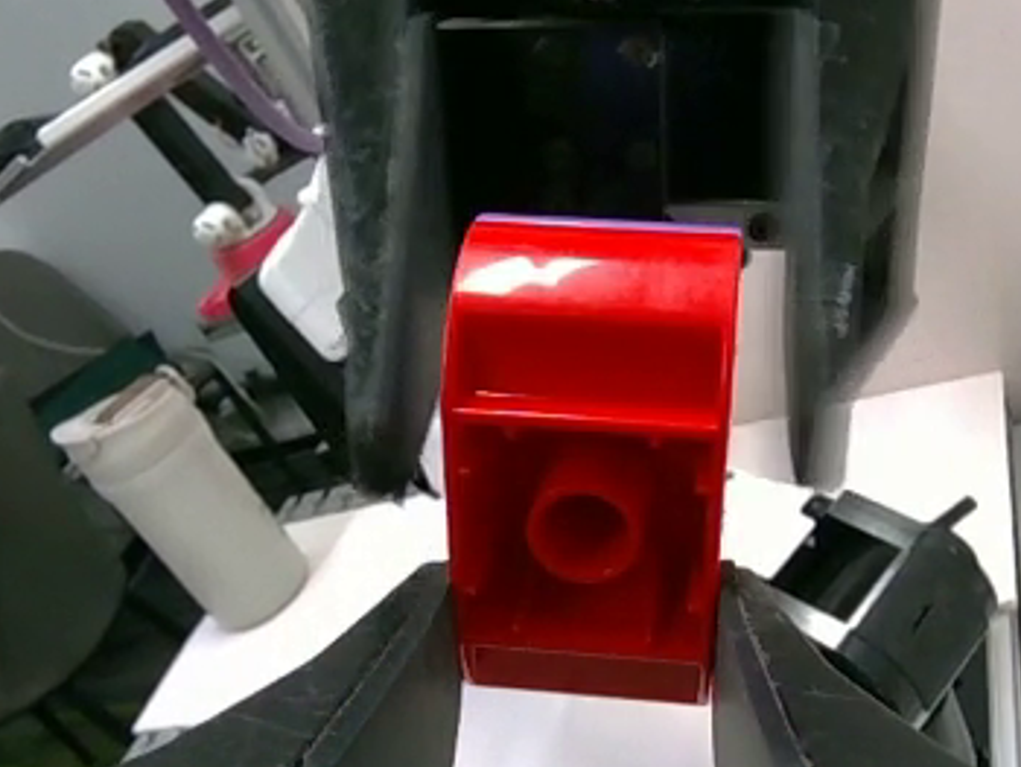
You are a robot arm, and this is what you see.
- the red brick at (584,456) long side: 5.8cm
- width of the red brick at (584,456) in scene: 3.1cm
